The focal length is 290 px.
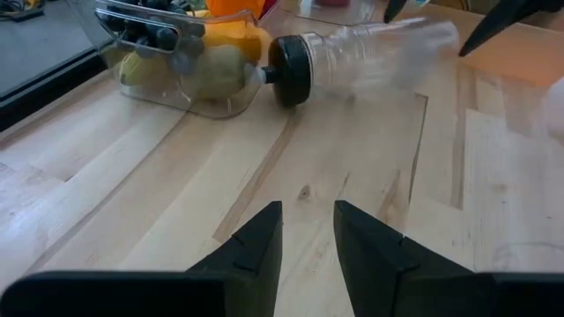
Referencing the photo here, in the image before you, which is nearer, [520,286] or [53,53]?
[520,286]

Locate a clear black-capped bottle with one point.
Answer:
[353,57]

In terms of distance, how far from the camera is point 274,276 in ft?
0.262

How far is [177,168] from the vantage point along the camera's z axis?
24.7 centimetres

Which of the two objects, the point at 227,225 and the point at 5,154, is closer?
the point at 227,225

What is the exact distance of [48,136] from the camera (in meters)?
0.261

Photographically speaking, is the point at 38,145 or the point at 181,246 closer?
the point at 181,246

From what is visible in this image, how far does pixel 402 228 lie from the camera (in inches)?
8.84

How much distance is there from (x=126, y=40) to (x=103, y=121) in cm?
8.5

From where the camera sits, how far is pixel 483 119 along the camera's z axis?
32.1cm

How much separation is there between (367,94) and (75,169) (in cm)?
30.3

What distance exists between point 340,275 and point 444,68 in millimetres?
333

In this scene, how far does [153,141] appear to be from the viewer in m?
0.266

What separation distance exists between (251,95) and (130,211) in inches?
6.69

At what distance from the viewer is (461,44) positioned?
1.227 ft

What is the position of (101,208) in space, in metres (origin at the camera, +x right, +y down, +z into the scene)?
(-0.141, 0.036, 0.218)

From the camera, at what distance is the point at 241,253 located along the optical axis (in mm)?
65

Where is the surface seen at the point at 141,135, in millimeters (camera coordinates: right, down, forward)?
(-136, -25, 270)
